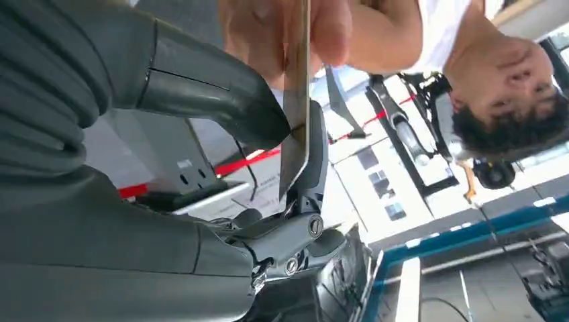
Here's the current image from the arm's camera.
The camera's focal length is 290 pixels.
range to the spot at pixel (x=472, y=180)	1.60 m.
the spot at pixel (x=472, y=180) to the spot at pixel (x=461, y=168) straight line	0.09 m.
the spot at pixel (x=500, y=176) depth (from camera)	1.67 m.
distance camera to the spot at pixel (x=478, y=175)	1.70 m.
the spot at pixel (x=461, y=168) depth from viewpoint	1.62 m.
